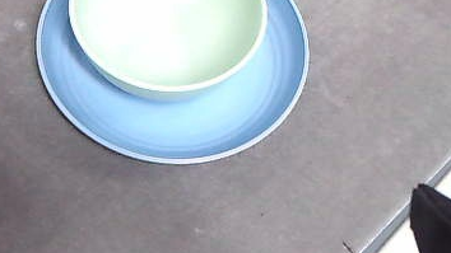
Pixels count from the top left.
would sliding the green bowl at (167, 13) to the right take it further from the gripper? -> No
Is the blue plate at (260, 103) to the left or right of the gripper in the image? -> Right
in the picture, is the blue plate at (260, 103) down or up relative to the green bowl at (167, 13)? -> Down
